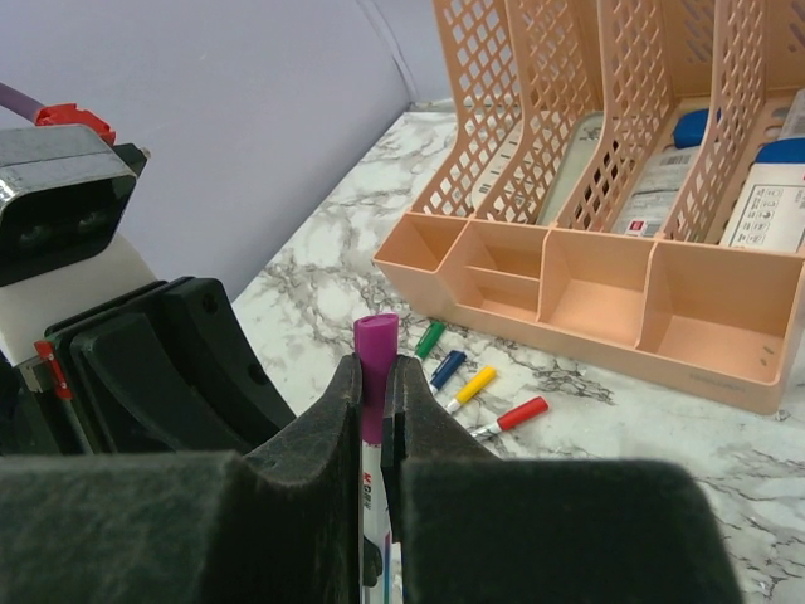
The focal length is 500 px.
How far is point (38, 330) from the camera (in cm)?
15.6
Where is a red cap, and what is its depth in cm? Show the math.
Pixel: (530, 409)
Opposite edges: (500, 424), (546, 401)
Size in the image = √((546 − 500)² + (424 − 401)²) = 51 px
True size ≈ 4.1 cm
Depth = focal length × true size / size in the image = 500 × 4.1 / 51 = 40.2 cm
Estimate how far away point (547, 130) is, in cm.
50.7
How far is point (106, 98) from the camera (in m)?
0.590
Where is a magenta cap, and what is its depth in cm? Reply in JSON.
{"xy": [375, 332], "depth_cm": 13.7}
